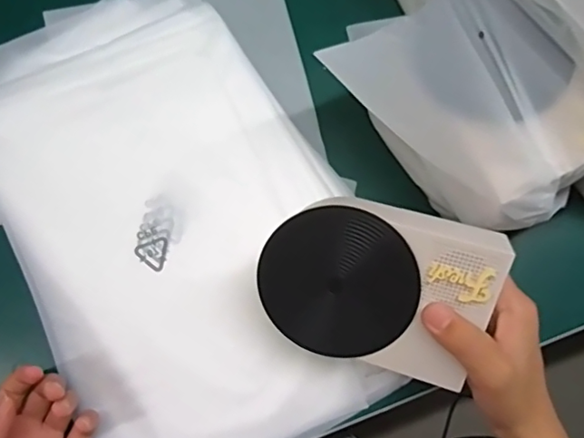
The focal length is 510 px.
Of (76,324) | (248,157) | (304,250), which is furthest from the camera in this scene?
(248,157)

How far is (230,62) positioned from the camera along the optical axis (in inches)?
16.45

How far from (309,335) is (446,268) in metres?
0.092

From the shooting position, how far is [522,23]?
13.66 inches

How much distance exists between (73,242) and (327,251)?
192 mm

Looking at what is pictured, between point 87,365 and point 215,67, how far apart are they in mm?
251

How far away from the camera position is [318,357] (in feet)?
1.210

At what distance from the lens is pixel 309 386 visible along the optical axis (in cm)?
36.2

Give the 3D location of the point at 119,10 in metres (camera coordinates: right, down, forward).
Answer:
(-0.144, -0.173, 0.423)

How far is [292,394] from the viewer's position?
36.0 cm

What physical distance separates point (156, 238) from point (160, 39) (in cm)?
16.6

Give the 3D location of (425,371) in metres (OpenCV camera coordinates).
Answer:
(0.081, 0.094, 0.322)

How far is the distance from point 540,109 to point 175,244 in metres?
0.253

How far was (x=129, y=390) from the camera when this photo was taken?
0.348m

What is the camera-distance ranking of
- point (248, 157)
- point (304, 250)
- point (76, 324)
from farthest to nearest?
point (248, 157) → point (76, 324) → point (304, 250)

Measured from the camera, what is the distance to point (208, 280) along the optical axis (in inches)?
14.61

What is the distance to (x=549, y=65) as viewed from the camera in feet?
1.127

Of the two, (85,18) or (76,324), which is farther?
(85,18)

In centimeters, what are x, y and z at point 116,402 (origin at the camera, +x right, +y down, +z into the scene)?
(-12.5, 13.0, 34.6)

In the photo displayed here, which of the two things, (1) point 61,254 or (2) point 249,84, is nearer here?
(1) point 61,254

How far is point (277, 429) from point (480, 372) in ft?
0.464

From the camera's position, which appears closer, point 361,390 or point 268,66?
point 361,390

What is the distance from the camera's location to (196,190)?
38.8 centimetres
